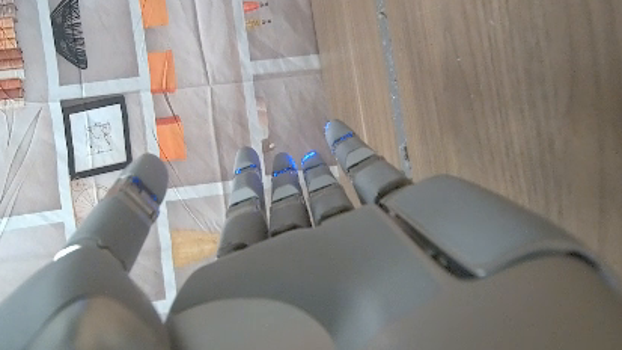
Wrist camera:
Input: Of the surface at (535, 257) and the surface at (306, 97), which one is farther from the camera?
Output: The surface at (306, 97).
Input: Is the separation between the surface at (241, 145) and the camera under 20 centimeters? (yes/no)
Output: No.
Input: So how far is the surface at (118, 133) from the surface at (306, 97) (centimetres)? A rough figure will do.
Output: 30 centimeters.
